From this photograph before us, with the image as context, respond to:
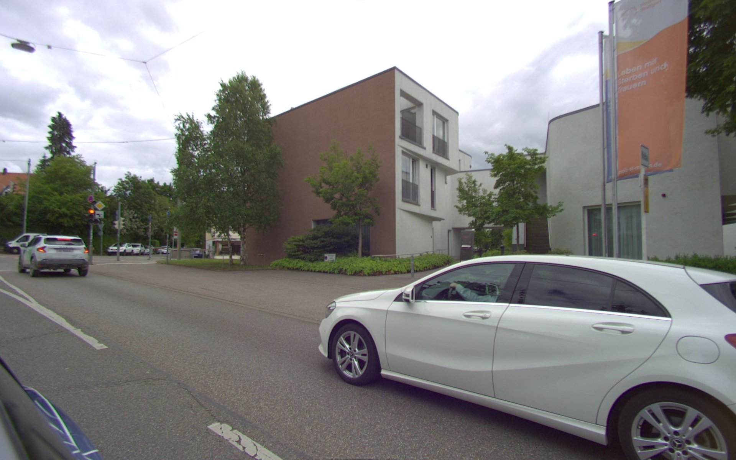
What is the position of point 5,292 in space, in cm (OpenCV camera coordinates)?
(-978, 169, 1048)

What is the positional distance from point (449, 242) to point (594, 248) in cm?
1633

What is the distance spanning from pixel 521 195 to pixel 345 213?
7925 mm

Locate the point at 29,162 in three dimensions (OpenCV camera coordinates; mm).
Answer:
(-36404, -7068, 41816)

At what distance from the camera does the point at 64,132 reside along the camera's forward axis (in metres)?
62.9

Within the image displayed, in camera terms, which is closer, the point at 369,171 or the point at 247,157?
the point at 369,171

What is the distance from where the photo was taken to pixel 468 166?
3625cm

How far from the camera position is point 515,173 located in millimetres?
16553

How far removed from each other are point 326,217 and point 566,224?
1238 centimetres

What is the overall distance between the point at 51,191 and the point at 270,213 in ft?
121

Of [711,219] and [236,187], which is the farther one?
[236,187]

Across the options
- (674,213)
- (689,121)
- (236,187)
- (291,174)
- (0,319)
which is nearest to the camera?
(0,319)

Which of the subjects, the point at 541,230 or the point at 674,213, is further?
the point at 541,230

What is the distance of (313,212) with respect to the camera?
2313 cm

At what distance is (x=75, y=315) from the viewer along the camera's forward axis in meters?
7.35

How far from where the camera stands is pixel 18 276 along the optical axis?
16.0 metres

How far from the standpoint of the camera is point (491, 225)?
16.8m

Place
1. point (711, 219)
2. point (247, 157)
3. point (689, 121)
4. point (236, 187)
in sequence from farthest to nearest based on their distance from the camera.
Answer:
1. point (236, 187)
2. point (247, 157)
3. point (711, 219)
4. point (689, 121)

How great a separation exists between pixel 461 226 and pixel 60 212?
42.4 meters

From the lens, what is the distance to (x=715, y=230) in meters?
13.1

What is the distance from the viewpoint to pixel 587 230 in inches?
658

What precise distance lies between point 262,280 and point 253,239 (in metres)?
12.2

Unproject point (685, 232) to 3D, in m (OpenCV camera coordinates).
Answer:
(11.60, 0.13, 13.70)
